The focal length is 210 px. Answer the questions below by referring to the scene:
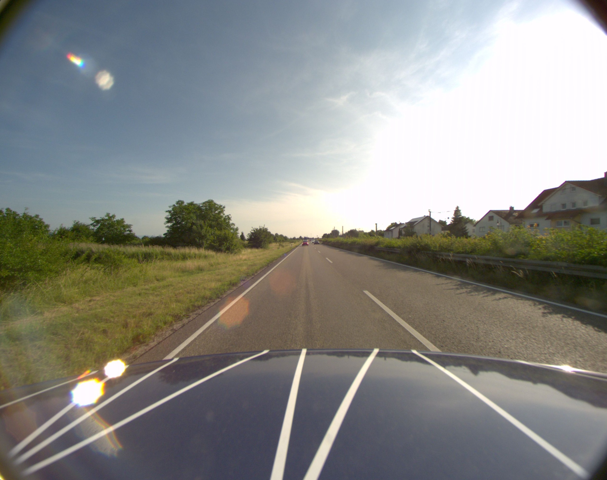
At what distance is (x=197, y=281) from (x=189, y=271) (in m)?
6.02

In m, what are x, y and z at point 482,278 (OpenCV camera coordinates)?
(6.33, 1.28, 7.59)

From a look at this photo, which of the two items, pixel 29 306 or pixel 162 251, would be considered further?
pixel 162 251

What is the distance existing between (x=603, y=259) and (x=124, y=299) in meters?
12.5

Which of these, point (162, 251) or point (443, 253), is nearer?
point (443, 253)

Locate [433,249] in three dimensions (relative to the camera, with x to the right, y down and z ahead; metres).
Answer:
(6.51, 0.34, 10.82)

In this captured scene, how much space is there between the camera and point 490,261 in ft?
24.2

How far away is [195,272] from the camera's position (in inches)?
539

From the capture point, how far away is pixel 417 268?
11.1 meters

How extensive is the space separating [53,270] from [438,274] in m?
14.4

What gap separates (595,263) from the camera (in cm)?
461

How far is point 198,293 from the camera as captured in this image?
709 centimetres

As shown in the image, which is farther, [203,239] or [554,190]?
[554,190]

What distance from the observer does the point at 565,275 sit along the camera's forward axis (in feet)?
17.4

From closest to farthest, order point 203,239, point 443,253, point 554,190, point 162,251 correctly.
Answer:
point 443,253 < point 162,251 < point 203,239 < point 554,190

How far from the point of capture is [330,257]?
19.0m

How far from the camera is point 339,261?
52.4 feet

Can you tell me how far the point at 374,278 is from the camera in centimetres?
882

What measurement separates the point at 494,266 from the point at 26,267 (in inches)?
595

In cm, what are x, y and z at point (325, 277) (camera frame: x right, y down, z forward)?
(90, 156, 935)

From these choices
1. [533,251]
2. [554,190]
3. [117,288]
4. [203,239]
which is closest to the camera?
[533,251]

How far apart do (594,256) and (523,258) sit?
6.25 ft

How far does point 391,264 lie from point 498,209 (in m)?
65.0
